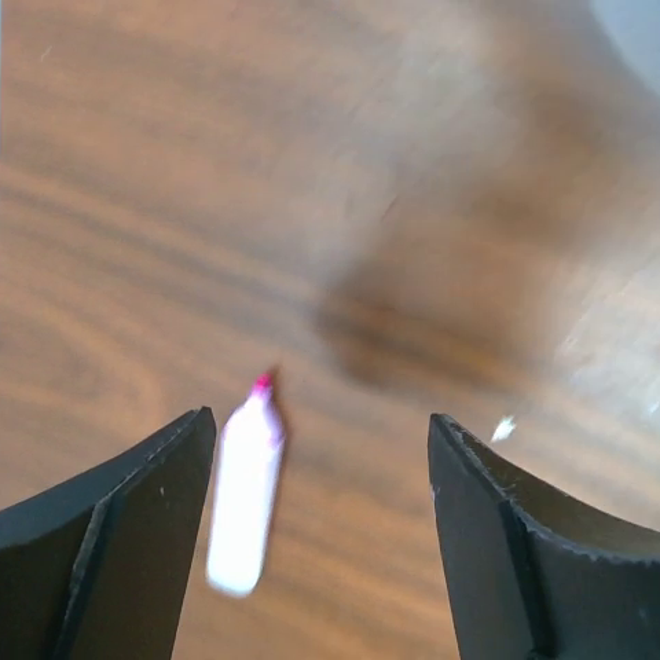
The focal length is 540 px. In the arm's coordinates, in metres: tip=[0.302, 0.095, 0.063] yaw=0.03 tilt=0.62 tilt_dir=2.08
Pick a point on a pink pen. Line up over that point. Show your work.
Pink pen: pixel (252, 439)
Going straight down, the gripper lands at: (366, 363)
Gap right in the picture ≈ -0.041 m
Gap up in the picture ≈ -0.032 m
Picture right, in the arm's axes = (cos(yaw), sin(yaw)) = (cos(0.03), sin(0.03)) = (1.000, 0.030)
Picture up, in the arm's axes = (-sin(yaw), cos(yaw)) = (-0.030, 1.000)
Move = gap right × picture right + gap up × picture up = -0.041 × (1.000, 0.030) + (-0.032) × (-0.030, 1.000) = (-0.040, -0.033) m
New position = tip + move = (0.302, 0.095) + (-0.040, -0.033) = (0.262, 0.062) m
Distance to move = √((-0.040)² + (-0.033)²) = 0.052 m
Lined up to begin with (within 0.02 m)? 0.052 ≥ 0.02, so no
